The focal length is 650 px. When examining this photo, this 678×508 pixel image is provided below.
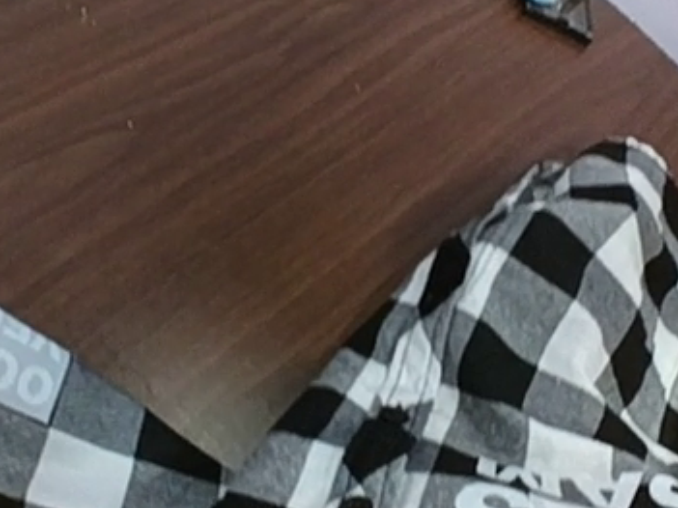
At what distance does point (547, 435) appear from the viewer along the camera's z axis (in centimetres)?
26.4

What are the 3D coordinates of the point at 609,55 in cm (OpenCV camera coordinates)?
(24.4, -18.4, 54.1)

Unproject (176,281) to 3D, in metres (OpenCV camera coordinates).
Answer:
(-0.080, 0.013, 0.315)

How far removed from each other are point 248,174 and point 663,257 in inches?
9.90

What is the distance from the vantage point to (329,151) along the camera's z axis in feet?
1.256

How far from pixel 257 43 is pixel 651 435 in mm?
345

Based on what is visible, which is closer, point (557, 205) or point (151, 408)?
point (151, 408)

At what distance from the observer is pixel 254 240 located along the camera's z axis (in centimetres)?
33.9

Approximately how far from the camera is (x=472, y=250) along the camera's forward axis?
0.314 m

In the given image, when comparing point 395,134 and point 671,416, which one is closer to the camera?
point 671,416

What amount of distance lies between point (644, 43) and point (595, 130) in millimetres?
185

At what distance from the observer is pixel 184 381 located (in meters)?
0.292

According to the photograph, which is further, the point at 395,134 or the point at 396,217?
the point at 395,134

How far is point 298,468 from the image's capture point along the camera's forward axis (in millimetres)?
232

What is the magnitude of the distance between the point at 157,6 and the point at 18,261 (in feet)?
0.661

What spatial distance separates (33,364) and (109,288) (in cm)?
6.2

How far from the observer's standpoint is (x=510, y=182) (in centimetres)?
41.6

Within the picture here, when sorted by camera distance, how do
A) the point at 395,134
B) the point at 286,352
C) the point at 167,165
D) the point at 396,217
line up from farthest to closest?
the point at 395,134
the point at 396,217
the point at 167,165
the point at 286,352

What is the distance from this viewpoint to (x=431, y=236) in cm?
37.5

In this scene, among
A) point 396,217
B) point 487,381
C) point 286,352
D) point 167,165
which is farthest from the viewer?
point 396,217

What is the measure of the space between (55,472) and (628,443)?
0.255 m

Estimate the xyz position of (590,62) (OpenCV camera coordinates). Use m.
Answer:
(0.216, -0.168, 0.521)

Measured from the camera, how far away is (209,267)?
1.062 feet
